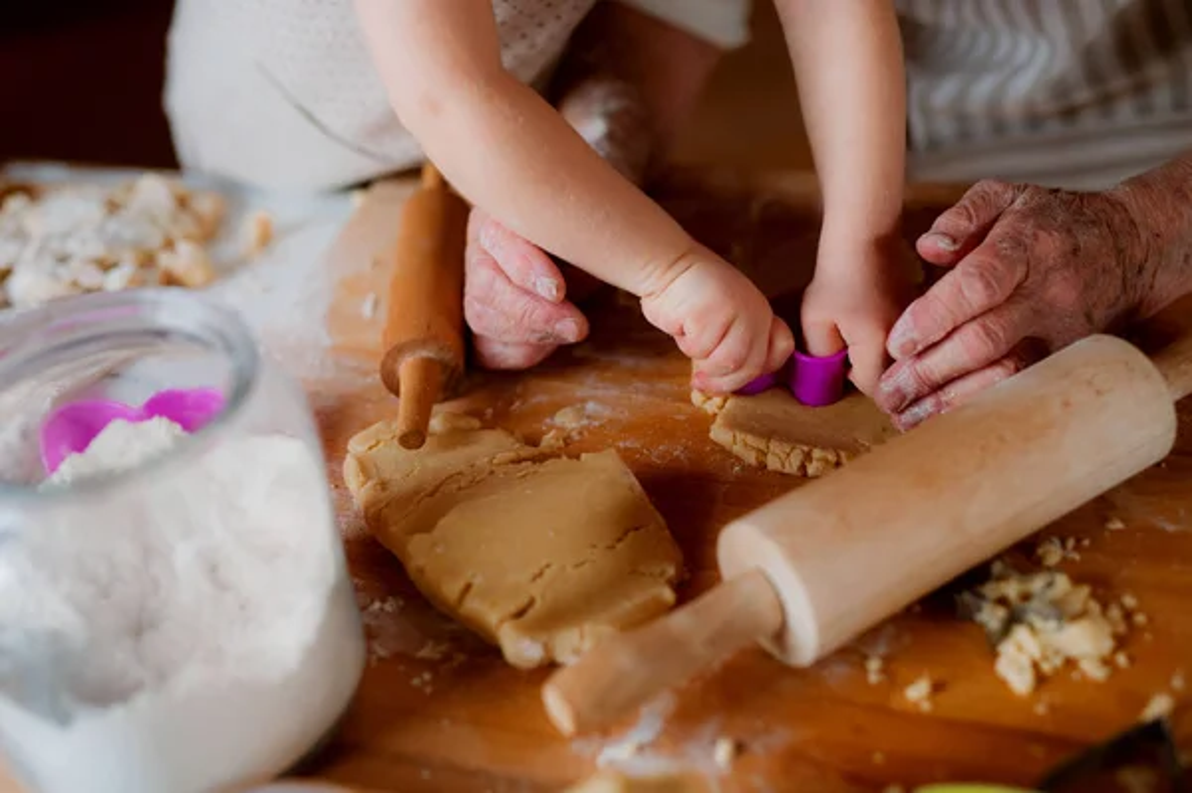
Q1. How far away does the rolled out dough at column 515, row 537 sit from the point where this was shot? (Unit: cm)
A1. Somewhere near 79.9 centimeters.

